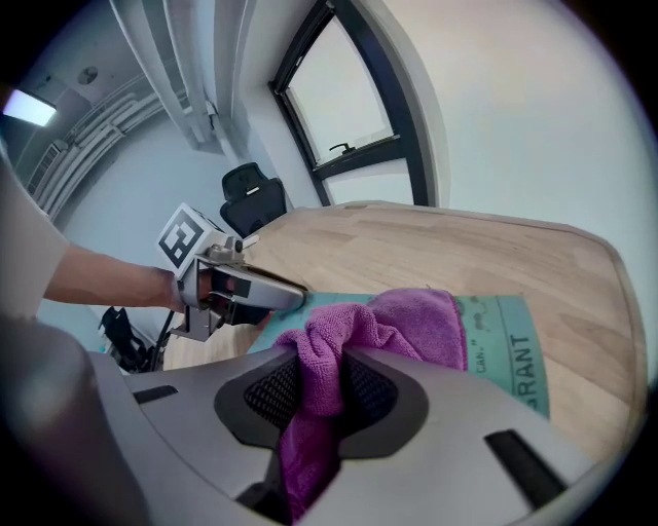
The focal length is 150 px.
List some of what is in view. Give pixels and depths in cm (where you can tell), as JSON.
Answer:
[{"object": "book", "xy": [509, 354]}, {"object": "cloth", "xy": [396, 324], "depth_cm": 11.8}]

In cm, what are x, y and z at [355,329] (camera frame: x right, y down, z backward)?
(1.9, 4.4, -10.7)

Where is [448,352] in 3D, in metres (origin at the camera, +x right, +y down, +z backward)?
(0.099, 0.069, -0.099)

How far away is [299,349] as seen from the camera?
0.09 m

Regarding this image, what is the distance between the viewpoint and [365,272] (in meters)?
0.24

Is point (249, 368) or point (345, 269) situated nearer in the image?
point (249, 368)

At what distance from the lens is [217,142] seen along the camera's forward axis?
1.28m

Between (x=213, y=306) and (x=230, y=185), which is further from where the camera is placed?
(x=230, y=185)

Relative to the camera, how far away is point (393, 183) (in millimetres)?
730

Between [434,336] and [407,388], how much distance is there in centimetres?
8.2

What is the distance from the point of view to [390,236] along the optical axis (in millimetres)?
293

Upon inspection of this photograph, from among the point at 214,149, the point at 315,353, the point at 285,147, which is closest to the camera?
the point at 315,353

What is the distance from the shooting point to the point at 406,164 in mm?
544

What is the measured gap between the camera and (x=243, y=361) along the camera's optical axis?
69mm

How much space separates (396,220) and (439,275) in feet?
0.66

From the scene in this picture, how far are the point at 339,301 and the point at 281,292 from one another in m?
0.06

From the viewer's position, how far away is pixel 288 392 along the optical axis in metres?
0.08

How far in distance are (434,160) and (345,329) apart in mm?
793
